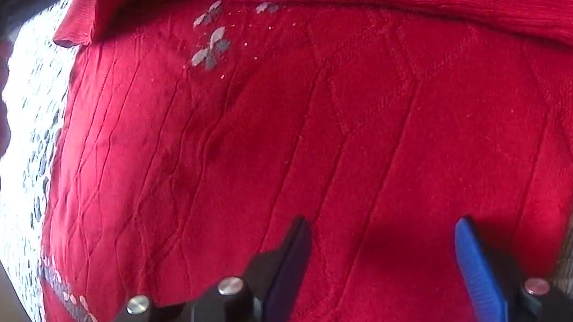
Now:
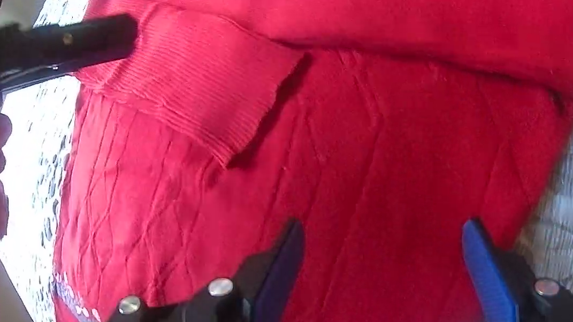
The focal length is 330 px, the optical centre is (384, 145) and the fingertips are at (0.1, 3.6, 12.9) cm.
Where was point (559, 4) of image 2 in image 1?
out of view
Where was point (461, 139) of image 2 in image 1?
[506, 108]
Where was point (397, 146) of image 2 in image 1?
[432, 115]
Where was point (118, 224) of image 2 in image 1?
[108, 203]
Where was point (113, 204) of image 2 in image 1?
[104, 180]
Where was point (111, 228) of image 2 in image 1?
[100, 208]
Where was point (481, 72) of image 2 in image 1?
[525, 36]
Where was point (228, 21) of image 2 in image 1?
out of view
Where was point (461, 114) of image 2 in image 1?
[505, 81]
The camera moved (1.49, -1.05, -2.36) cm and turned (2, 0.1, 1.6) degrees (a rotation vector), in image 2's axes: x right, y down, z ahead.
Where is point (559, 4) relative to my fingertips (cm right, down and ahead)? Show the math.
Same point in image 1: out of view, so can't triangulate
Depth by eye ≈ 15.7 cm
Right of the camera ≈ 10.0 cm
Down from the camera ≈ -8.1 cm
Offset = (right, down, depth) - fingertips = (10.0, -8.1, 15.7) - (0.1, 3.6, 12.9) = (9.9, -11.7, 2.8) cm
Between the fingers? no
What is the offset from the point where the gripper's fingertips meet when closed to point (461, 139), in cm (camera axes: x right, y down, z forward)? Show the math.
Same point in image 1: (506, 108)
Lens distortion: too large to triangulate
Depth by eye ≈ 16.4 cm
Right of the camera = (x - centre x) * depth / focal length = (461 - 384) * 16.4 / 330 = 3.8 cm
Down from the camera = (y - centre y) * depth / focal length = (139 - 145) * 16.4 / 330 = -0.3 cm
Offset = (right, down, depth) - fingertips = (3.8, -0.3, 16.4) - (0.1, 3.6, 12.9) = (3.7, -3.9, 3.5) cm
Between the fingers? no
